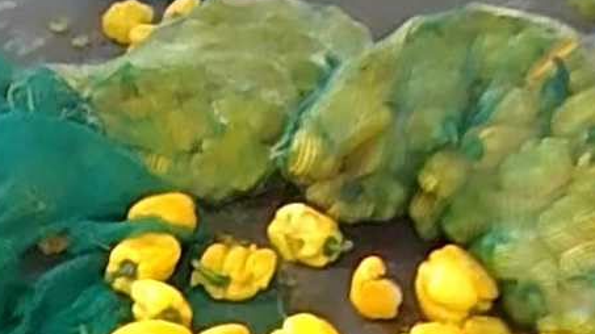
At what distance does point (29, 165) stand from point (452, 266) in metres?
0.622

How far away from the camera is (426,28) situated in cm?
154.8

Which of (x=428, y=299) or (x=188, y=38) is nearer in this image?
(x=428, y=299)

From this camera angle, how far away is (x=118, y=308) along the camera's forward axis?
1.308 m

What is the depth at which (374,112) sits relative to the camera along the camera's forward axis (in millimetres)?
1457

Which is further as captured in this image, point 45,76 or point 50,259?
point 45,76

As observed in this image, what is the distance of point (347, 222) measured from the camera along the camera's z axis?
1.539m

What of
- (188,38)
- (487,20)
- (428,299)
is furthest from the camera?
(188,38)

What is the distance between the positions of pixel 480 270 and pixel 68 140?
621 millimetres

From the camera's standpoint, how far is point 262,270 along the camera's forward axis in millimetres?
1384

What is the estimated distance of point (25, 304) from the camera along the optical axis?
1.287 metres

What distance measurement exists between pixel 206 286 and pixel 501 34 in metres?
0.572

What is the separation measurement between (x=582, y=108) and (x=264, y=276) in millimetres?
500

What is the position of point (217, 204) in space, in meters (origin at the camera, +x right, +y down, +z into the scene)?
(-0.124, 0.058, 1.545)

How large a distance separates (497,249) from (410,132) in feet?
0.721

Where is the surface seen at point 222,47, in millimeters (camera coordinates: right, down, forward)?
(-142, -225, 1883)

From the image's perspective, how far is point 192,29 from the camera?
77.79 inches

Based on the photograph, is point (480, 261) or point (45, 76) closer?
point (480, 261)

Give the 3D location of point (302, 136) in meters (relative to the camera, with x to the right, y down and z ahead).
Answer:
(0.006, -0.044, 1.439)

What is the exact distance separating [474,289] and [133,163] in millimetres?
550

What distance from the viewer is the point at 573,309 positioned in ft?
4.406

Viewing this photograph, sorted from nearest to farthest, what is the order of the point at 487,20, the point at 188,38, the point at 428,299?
the point at 428,299
the point at 487,20
the point at 188,38

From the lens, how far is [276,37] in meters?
1.989
